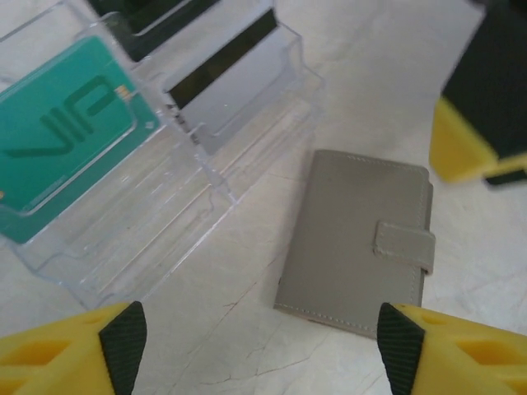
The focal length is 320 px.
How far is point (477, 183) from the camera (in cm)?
22.1
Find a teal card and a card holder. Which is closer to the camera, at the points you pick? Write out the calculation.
Teal card: at (67, 123), depth: about 15.2 cm
Card holder: at (358, 239), depth: about 18.8 cm
Compare the depths: 15.2 < 18.8
Answer: teal card
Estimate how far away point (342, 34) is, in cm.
27.6
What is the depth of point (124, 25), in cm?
16.0
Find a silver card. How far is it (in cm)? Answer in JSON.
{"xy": [235, 77], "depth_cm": 19.3}
